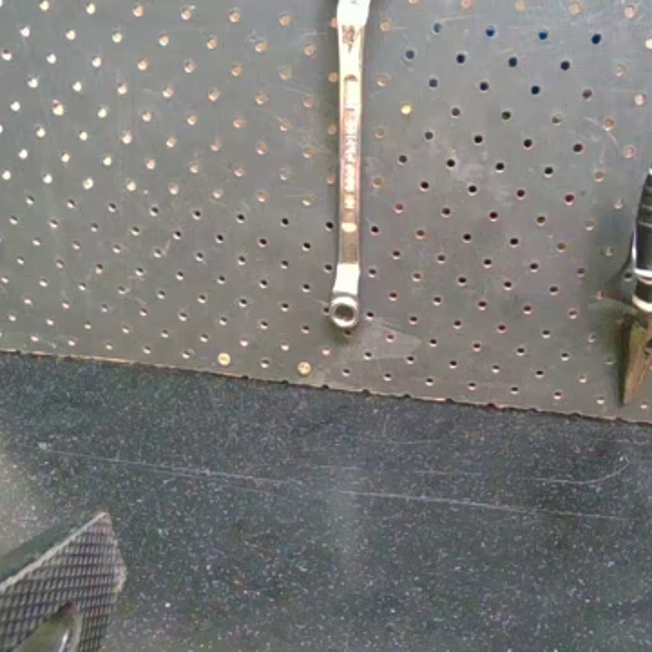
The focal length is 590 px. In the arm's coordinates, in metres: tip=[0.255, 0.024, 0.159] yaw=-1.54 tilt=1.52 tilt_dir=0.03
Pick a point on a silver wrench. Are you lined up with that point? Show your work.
Silver wrench: pixel (341, 301)
Going straight down, the gripper lands: below the picture
Error right in the picture: about -0.037 m
Error up in the picture: about 0.233 m
Picture right, in the arm's axes = (cos(yaw), sin(yaw)) = (cos(-1.54), sin(-1.54)) = (0.031, -1.000)
Picture up, in the arm's axes = (-sin(yaw), cos(yaw)) = (1.000, 0.031)
Move = error right * picture right + error up * picture up = -0.037 * (0.031, -1.000) + 0.233 * (1.000, 0.031) = (0.232, 0.044) m
Target = tip + move = (0.255, 0.024) + (0.232, 0.044) = (0.487, 0.068) m
Length of the move = sqrt(0.232^2 + 0.044^2) = 0.236 m
Lined up (within 0.02 m)? 0.236 >= 0.02, so no
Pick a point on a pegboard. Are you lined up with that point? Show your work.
Pegboard: pixel (107, 127)
Going straight down, the gripper lands: below the picture
Error right in the picture: about -0.176 m
Error up in the picture: about 0.264 m
Picture right, in the arm's axes = (cos(yaw), sin(yaw)) = (cos(-1.54), sin(-1.54)) = (0.031, -1.000)
Picture up, in the arm's axes = (-sin(yaw), cos(yaw)) = (1.000, 0.031)
Move = error right * picture right + error up * picture up = -0.176 * (0.031, -1.000) + 0.264 * (1.000, 0.031) = (0.259, 0.184) m
Target = tip + move = (0.255, 0.024) + (0.259, 0.184) = (0.514, 0.208) m
Length of the move = sqrt(0.259^2 + 0.184^2) = 0.318 m
Lined up (within 0.02 m)? 0.318 >= 0.02, so no
